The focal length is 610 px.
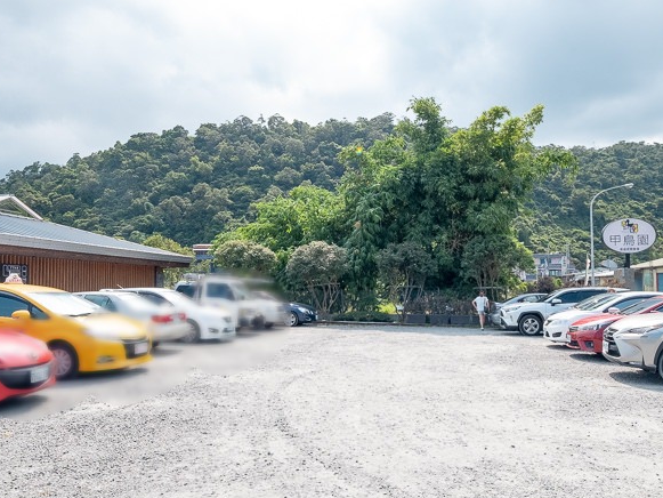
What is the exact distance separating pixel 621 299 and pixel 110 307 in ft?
37.1

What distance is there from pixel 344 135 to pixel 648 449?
58.5 meters

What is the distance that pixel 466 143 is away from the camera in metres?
28.7

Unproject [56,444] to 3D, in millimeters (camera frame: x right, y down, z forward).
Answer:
(-2655, 1901, 6054)

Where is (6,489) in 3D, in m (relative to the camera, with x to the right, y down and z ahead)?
(-2.47, 1.83, 4.77)

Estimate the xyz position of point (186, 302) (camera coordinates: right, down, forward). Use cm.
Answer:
(-335, 124, 1446)

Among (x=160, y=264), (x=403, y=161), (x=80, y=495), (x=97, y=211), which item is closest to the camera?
(x=80, y=495)

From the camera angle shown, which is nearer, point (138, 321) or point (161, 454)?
point (161, 454)

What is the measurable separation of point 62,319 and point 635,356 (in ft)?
29.7

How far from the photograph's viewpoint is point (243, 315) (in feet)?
56.5

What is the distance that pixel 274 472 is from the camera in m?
5.05

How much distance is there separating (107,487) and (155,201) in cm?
4437

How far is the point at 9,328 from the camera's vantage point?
9463mm

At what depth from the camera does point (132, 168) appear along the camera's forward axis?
49.9m

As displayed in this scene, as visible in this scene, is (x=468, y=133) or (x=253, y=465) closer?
(x=253, y=465)

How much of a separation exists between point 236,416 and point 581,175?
53.1 m

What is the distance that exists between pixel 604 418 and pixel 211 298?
10.6 meters

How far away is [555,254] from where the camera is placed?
5039 cm

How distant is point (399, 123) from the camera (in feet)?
103

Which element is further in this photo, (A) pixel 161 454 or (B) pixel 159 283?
(B) pixel 159 283

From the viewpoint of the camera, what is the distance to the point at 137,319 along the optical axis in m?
11.0

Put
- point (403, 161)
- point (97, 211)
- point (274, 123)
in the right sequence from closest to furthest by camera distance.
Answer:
point (403, 161), point (97, 211), point (274, 123)

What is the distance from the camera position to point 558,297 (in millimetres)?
19649
